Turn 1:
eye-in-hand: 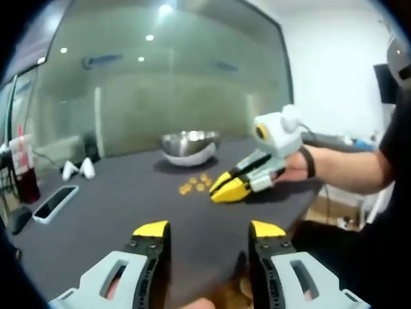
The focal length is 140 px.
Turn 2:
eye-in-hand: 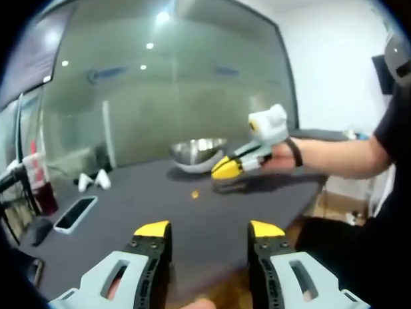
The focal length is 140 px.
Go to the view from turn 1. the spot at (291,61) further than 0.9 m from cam yes
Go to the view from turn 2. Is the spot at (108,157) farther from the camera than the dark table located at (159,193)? yes
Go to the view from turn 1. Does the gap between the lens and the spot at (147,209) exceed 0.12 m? yes
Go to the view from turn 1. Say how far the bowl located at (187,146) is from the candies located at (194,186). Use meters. 0.101
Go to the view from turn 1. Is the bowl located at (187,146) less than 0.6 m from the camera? yes
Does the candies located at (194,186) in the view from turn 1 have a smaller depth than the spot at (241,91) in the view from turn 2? yes
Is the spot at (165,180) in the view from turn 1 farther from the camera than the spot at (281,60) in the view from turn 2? no
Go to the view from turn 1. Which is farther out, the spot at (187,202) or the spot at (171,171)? spot at (171,171)
